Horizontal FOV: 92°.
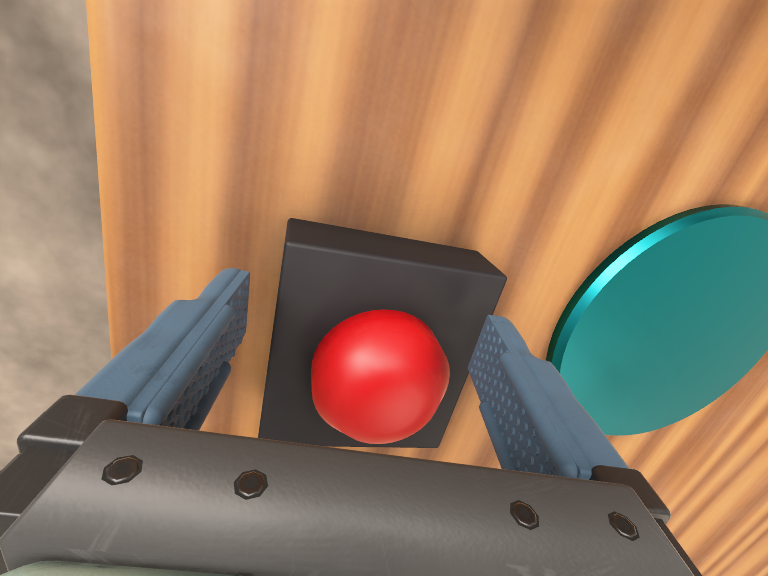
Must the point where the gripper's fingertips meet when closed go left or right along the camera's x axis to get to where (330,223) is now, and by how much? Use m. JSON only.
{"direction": "left", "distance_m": 0.019}

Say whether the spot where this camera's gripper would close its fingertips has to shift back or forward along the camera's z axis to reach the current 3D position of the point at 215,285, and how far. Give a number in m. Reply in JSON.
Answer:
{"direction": "back", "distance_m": 0.028}

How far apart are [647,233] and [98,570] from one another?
0.256 meters

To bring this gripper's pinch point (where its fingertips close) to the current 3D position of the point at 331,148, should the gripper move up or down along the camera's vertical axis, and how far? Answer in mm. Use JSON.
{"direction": "up", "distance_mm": 76}

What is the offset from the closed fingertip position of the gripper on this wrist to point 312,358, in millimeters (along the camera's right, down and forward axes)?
(-25, 18, 16)

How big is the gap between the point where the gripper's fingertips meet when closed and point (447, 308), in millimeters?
40

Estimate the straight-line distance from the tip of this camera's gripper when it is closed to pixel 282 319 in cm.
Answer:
3.6

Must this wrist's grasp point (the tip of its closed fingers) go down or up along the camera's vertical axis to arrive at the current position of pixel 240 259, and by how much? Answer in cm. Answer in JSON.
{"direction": "up", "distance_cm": 2.8}

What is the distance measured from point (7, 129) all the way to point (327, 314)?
3.404 feet

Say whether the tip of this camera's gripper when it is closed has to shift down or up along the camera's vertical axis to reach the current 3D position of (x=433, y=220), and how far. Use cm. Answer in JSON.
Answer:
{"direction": "up", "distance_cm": 4.8}

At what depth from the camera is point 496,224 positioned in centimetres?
19.5

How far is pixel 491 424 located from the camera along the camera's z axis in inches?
5.01

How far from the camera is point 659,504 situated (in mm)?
79

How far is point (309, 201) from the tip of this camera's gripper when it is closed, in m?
0.064

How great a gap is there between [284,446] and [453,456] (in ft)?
0.793

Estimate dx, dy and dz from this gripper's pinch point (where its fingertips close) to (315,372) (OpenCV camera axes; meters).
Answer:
(-0.022, 0.021, 0.002)

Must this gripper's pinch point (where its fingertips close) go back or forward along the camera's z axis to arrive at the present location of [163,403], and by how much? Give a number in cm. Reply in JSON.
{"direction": "back", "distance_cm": 7.5}

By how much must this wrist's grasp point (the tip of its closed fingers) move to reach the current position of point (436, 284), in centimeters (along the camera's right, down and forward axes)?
(3.0, -1.6, 1.1)

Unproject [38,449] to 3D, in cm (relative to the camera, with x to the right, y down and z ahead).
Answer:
(-5.8, 2.7, 6.3)

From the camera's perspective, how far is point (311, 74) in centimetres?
14.9
